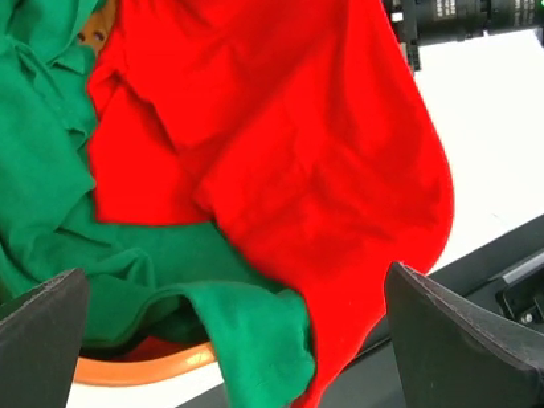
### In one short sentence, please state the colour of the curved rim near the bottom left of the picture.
The curved rim is orange.

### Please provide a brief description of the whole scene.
A red cloth and a green cloth lie loosely bunched together, partly over an orange rim and a white surface. A black cylindrical object is visible at the upper right, and dark equipment lies along the lower right. Two dark gripper fingers extend into view from the lower corners.

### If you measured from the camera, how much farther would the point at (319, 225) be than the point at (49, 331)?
8.2 inches

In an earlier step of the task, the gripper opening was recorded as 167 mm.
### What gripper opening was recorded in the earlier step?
It was 167 mm.

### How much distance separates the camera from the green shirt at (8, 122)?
12.1 inches

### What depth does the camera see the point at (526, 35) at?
29.9 inches

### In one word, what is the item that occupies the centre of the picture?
Cloth

